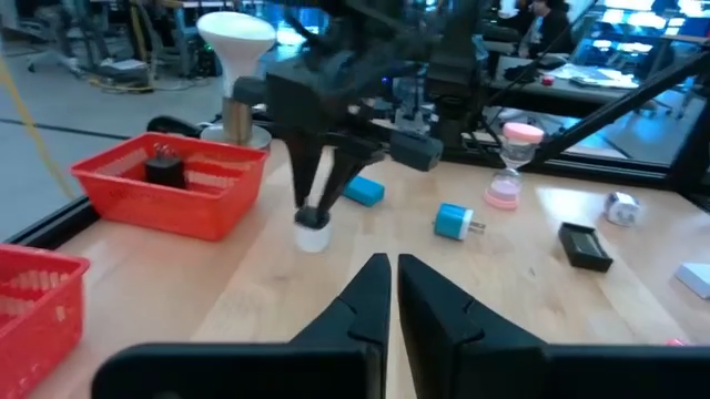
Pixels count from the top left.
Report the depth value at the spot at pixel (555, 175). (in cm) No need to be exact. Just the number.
55
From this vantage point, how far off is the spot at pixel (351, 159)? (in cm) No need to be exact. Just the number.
28
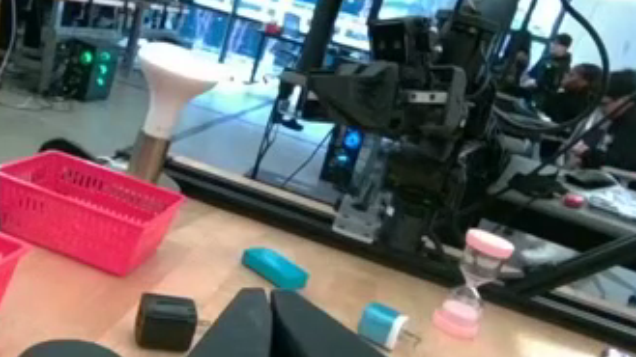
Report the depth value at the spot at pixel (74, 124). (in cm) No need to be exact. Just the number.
387
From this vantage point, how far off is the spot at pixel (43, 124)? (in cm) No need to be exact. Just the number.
368
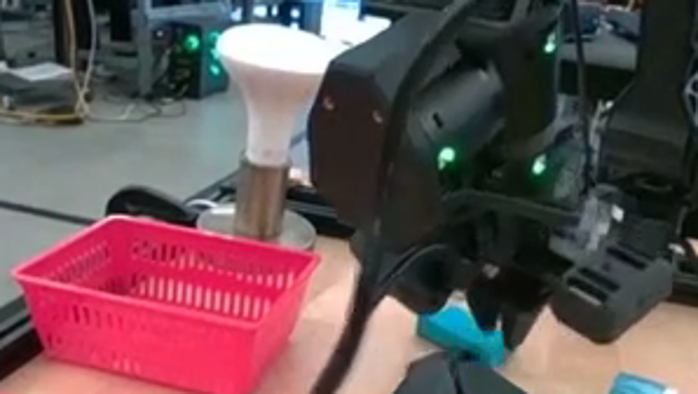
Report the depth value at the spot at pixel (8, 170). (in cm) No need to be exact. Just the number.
328
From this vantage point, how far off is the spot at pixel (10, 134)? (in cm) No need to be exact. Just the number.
376
